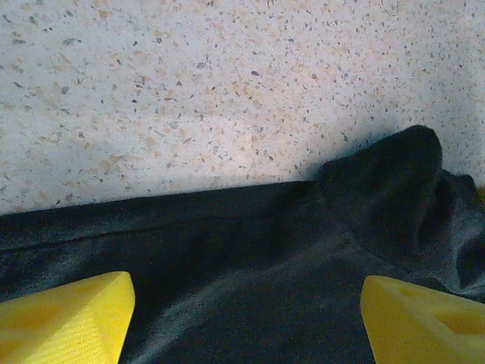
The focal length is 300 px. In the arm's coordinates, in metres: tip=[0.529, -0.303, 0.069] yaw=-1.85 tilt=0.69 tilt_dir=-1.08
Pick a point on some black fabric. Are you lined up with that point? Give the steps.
Black fabric: at (248, 274)
Where the gripper would land if it went straight down: (194, 255)
Offset right in the picture ≈ 0.026 m
Offset up in the picture ≈ -0.012 m
Picture right, in the arm's axes = (cos(yaw), sin(yaw)) = (cos(-1.85), sin(-1.85)) = (-0.276, -0.961)
Picture up, in the arm's axes = (-sin(yaw), cos(yaw)) = (0.961, -0.276)
Move = offset right * picture right + offset up * picture up = 0.026 * (-0.276, -0.961) + (-0.012) * (0.961, -0.276) = (-0.019, -0.022) m
Target = tip + move = (0.529, -0.303) + (-0.019, -0.022) = (0.510, -0.325) m
Length of the move = sqrt((-0.019)^2 + (-0.022)^2) = 0.029 m
Lined up (within 0.02 m)? 0.029 >= 0.02, so no
